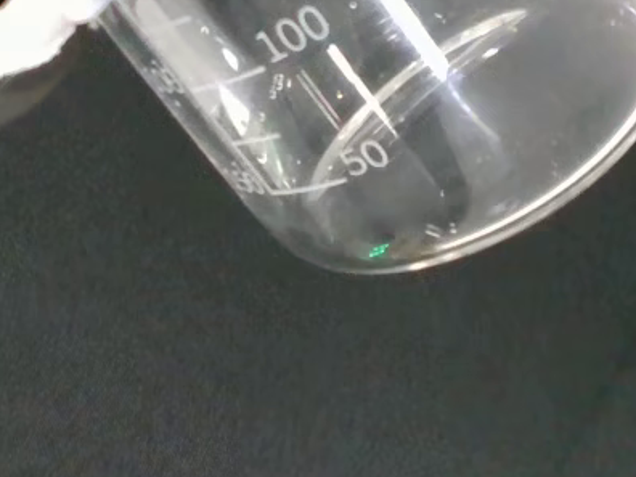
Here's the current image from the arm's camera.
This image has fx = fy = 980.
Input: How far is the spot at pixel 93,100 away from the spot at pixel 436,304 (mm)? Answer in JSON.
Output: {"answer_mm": 123}
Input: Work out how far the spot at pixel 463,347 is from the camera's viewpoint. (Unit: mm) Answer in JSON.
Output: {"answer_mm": 317}
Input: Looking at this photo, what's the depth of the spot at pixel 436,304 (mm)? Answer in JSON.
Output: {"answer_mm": 310}
